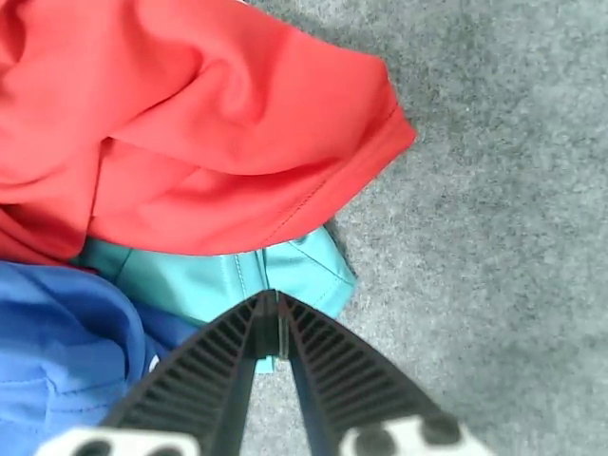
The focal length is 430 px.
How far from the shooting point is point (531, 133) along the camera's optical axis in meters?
0.205

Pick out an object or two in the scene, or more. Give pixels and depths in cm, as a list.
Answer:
- red shirt (190, 142): 15.0 cm

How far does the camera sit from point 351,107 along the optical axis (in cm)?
17.2

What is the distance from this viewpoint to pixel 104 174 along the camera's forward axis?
0.149 meters

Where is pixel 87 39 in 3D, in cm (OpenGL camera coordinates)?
(-6.8, 6.0, -13.6)

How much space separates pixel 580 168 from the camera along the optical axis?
0.681ft

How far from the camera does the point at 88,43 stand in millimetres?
136

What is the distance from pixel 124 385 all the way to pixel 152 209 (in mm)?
65

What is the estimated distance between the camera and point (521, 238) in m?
0.216

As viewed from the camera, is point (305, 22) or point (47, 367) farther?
point (305, 22)

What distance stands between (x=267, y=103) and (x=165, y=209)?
5.8cm

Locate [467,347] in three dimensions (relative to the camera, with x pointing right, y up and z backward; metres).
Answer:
(0.088, -0.063, -0.229)

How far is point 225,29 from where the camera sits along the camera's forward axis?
15.2cm

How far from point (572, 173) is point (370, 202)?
0.319ft

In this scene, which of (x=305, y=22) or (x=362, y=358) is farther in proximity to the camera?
(x=305, y=22)

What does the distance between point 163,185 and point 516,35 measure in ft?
0.555

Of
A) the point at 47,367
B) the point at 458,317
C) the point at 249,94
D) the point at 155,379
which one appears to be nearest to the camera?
the point at 155,379

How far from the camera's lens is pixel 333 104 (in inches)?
6.77
